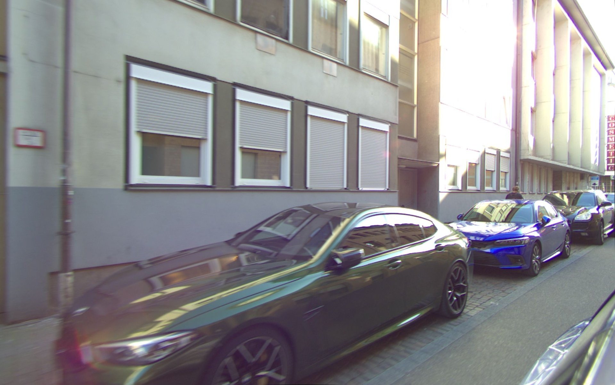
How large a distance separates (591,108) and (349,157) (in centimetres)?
2653

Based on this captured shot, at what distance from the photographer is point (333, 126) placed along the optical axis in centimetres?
691

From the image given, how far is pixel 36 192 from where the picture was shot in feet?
12.2

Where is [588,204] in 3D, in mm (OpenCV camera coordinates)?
(9104, 473, 10157)

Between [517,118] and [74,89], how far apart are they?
16.5 m

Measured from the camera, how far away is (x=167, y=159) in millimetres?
4797

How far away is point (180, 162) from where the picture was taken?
4.90 metres

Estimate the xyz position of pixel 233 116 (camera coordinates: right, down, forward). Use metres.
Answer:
(-1.18, -1.17, 5.31)

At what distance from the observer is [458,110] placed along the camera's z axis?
34.9 feet

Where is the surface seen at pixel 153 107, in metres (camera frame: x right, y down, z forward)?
(-2.15, -1.12, 4.58)

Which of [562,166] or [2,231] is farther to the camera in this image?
[562,166]

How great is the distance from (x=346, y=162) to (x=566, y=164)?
62.6 feet

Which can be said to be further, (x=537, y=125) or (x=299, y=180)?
(x=537, y=125)

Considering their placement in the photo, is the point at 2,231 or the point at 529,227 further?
the point at 529,227

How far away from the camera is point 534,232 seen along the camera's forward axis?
5925 millimetres

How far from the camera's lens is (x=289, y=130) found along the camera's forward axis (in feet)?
20.2

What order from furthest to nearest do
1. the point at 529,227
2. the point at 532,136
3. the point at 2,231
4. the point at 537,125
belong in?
the point at 537,125
the point at 532,136
the point at 529,227
the point at 2,231

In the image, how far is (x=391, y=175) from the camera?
8.22m

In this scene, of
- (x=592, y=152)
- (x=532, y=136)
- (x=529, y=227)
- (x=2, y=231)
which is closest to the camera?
(x=2, y=231)

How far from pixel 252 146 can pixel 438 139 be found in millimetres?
6815

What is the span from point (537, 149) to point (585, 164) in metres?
8.27

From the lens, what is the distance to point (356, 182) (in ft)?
24.2

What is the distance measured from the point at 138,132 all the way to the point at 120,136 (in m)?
0.28
